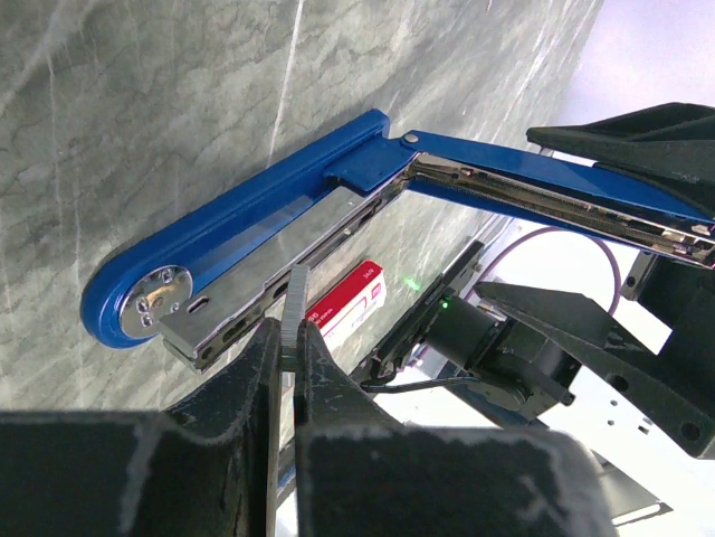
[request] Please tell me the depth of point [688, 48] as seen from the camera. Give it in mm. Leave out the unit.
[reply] 491
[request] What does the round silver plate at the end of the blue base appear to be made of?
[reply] Shiny metal
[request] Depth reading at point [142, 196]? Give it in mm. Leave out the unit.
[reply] 138
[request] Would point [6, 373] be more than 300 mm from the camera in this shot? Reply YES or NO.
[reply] NO
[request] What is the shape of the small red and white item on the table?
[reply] A rectangular box
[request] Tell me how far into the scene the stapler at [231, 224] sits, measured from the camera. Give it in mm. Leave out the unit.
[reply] 167
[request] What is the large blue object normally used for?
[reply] It is normally used for fastening sheets of paper together with staples.
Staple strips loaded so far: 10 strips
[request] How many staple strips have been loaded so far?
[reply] So far, 10 strips have been loaded.
